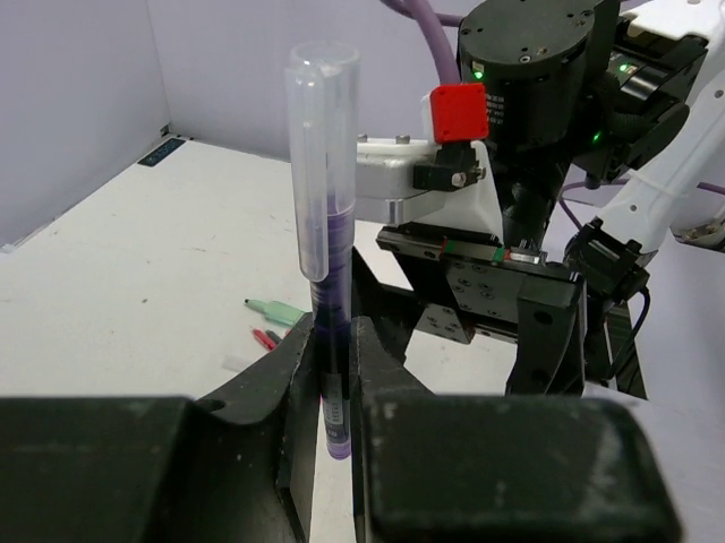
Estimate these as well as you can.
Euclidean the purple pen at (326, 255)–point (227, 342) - 45.8 cm
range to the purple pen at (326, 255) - 10.0 cm
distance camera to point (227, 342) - 52.6 cm
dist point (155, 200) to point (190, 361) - 33.3 cm
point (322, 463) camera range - 43.2 cm
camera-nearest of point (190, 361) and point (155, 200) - Point (190, 361)
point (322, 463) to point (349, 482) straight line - 3.2 cm
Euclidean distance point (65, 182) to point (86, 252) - 16.8 cm
